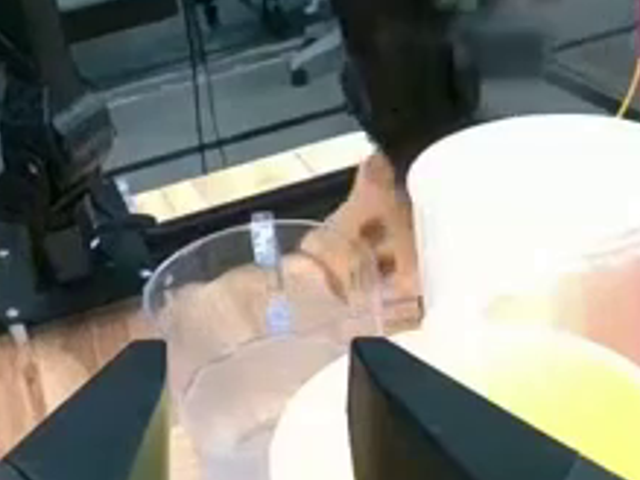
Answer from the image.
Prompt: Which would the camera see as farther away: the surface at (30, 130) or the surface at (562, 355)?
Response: surface at (30, 130)

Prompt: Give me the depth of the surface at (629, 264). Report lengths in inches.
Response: 11.4

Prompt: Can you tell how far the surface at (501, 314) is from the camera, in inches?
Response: 11.4

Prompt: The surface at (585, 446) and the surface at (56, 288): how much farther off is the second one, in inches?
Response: 19.7

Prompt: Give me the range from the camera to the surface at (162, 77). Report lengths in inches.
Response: 143.3

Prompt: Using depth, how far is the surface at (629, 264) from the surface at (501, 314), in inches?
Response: 1.5

